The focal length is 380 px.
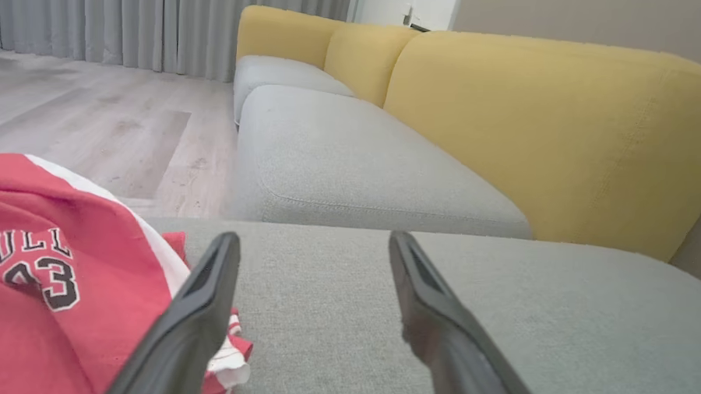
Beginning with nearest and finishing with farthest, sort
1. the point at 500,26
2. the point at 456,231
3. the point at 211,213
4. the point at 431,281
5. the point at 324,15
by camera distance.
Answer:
the point at 431,281, the point at 456,231, the point at 211,213, the point at 500,26, the point at 324,15

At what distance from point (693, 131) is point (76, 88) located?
2724 mm

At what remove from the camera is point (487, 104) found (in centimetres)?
104.4

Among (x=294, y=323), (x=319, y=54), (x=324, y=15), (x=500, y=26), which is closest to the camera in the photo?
(x=294, y=323)

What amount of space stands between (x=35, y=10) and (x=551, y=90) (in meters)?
3.669

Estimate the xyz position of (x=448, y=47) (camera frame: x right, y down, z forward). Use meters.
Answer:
(0.321, -0.497, 1.319)

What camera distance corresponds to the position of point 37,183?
19.8 cm

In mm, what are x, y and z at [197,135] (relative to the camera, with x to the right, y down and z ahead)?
(-751, -301, 1819)

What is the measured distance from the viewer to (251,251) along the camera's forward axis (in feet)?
1.187

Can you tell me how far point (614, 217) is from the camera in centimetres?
75.4

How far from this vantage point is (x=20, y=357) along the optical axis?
0.445 feet

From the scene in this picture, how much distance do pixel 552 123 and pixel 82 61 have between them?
11.346ft

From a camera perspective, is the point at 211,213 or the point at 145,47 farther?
the point at 145,47

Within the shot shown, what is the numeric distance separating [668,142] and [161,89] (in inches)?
107.59

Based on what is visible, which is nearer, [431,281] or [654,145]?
[431,281]

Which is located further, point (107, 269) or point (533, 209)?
point (533, 209)

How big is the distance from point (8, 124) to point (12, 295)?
73.01 inches

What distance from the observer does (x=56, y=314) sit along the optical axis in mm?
144

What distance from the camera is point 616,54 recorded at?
0.793m

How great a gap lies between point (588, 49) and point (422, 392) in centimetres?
88.4

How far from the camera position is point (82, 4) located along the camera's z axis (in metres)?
2.829

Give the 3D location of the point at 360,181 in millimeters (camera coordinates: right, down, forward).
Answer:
(16, -26, 686)

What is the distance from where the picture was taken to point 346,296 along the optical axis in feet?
1.062
